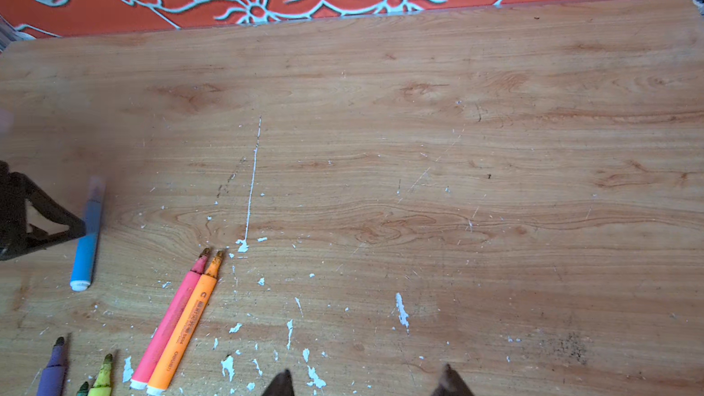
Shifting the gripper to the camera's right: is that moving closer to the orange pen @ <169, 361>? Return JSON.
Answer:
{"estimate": "no"}
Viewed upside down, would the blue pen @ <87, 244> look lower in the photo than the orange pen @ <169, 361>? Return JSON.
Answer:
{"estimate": "yes"}
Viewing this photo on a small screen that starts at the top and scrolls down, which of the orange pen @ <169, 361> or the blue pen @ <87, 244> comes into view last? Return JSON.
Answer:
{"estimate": "the orange pen"}
